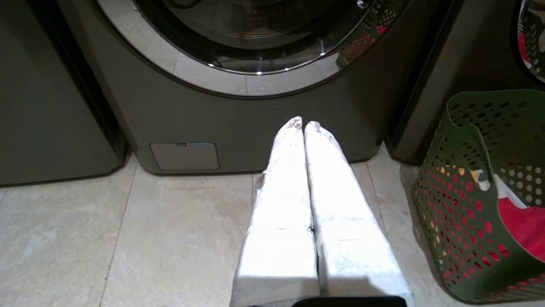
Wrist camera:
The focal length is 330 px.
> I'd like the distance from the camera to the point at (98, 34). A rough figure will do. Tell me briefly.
From the lens, the point at (98, 34) is about 56cm away.
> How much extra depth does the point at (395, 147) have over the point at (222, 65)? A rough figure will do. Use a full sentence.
Seen from the camera, the point at (395, 147) lies further off than the point at (222, 65) by about 30cm.
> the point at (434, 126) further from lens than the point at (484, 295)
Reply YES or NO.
YES.
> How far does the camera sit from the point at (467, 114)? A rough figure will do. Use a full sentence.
The point at (467, 114) has a depth from the camera of 73cm.
